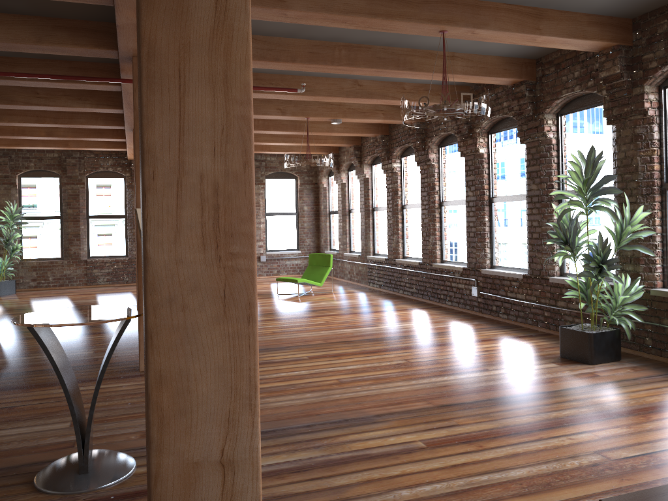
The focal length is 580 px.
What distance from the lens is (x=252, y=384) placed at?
1.56 meters

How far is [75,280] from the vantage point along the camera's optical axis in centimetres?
1392

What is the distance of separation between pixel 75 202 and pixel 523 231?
35.2 feet

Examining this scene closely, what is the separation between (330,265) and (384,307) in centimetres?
239

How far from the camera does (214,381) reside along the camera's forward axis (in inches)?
60.1

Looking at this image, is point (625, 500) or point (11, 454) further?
point (11, 454)

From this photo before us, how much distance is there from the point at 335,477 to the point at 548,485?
3.70 ft

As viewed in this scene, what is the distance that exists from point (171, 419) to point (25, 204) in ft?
46.3

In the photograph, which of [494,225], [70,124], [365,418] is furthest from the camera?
[70,124]

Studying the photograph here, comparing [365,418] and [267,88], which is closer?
[365,418]

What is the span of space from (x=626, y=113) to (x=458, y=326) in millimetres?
3336

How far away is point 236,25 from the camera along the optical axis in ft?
5.09

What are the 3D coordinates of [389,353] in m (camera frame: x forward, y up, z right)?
(6.20, -1.39, 0.59)

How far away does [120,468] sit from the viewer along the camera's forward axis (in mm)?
3265

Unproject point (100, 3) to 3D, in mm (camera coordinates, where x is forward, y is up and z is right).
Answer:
(4413, 1682, -1781)

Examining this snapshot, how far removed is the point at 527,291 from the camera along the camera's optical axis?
24.6ft

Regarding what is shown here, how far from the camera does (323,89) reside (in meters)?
7.81

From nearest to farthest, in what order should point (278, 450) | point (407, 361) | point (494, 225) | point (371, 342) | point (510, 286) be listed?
point (278, 450), point (407, 361), point (371, 342), point (510, 286), point (494, 225)

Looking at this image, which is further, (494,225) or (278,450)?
(494,225)

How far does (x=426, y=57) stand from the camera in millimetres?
6686

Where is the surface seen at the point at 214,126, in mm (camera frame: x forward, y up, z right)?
(1531, 258, -315)

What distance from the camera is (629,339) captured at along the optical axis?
560 centimetres

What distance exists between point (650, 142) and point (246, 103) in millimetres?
5405
